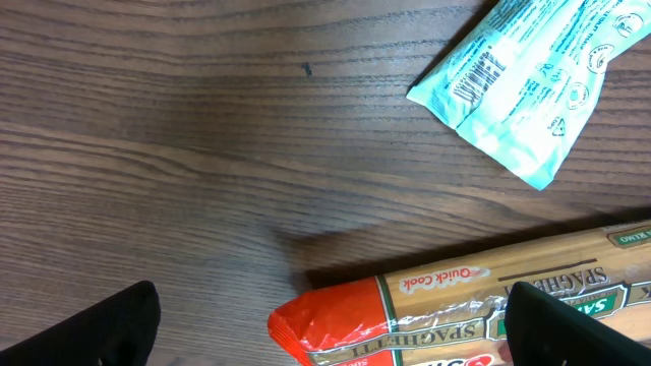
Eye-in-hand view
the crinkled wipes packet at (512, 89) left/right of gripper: Right
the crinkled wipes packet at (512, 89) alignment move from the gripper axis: Right 90mm; up 43mm
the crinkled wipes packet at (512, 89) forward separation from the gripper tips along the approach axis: 92mm
